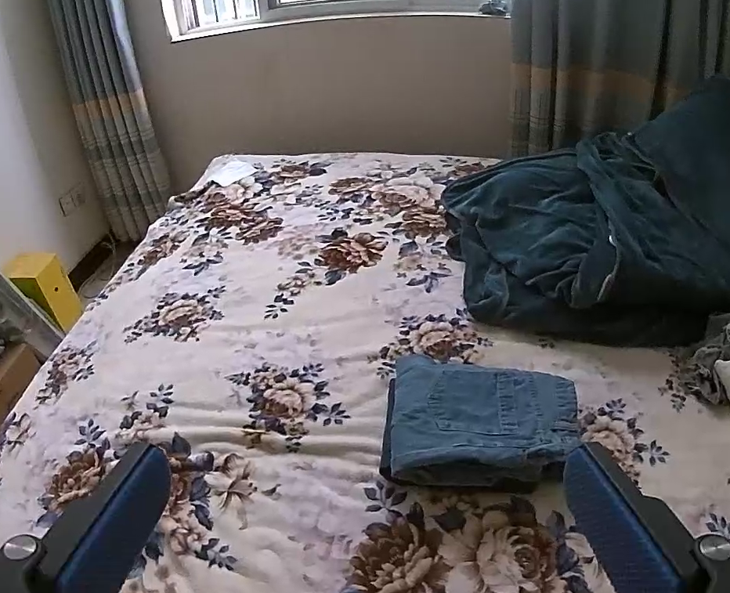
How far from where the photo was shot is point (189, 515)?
66.1 centimetres

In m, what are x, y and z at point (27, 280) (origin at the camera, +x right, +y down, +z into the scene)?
(-1.259, -0.063, 1.476)

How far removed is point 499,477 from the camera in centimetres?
65.1

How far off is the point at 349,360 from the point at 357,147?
1.160m

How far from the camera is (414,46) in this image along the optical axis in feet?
5.007

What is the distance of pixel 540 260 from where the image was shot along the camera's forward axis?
0.954 m

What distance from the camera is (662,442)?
695 millimetres

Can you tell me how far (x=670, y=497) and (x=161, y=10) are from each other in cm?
222.8

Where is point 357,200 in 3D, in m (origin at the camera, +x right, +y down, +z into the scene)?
(-0.021, -0.272, 1.355)

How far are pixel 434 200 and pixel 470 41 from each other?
652mm

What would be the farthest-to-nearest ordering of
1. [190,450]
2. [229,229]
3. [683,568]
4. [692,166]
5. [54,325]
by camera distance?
[54,325] → [229,229] → [692,166] → [190,450] → [683,568]

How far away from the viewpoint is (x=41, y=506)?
65.8 centimetres

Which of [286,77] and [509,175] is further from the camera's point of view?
[286,77]

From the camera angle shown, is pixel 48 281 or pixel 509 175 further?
pixel 48 281

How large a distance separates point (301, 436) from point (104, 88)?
1763 mm

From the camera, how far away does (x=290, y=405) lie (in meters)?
0.824

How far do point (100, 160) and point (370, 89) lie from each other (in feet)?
4.188

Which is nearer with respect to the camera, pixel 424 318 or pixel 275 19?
pixel 424 318

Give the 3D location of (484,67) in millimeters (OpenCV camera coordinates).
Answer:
(418, -800, 1515)

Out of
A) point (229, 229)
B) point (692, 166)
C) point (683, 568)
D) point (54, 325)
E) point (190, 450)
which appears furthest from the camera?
point (54, 325)

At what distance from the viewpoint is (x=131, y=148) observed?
187.7cm

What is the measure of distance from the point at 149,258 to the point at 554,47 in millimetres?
1418

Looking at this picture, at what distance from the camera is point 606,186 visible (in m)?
0.988
